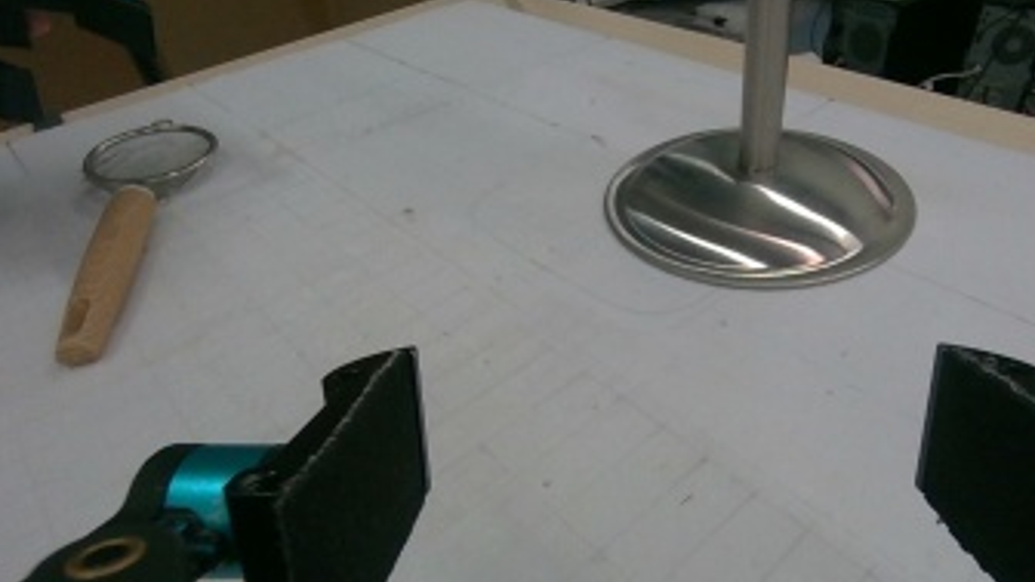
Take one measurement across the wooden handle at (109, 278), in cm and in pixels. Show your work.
Physical span: about 2.3 cm
Edge pixels: (82, 268), (131, 286)
Apparent span = sqrt((131 - 82)^2 + (286 - 268)^2) = 52 px
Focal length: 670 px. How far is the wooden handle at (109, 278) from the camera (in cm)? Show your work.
Distance = focal length * physical span / apparent span = 670 * 2.3 / 52 = 29.6 cm
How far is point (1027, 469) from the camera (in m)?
0.081
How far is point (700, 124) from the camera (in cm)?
39.3
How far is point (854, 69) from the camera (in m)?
1.590
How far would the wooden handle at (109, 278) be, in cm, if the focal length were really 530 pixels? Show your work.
Distance = focal length * physical span / apparent span = 530 * 2.3 / 52 = 23.4 cm
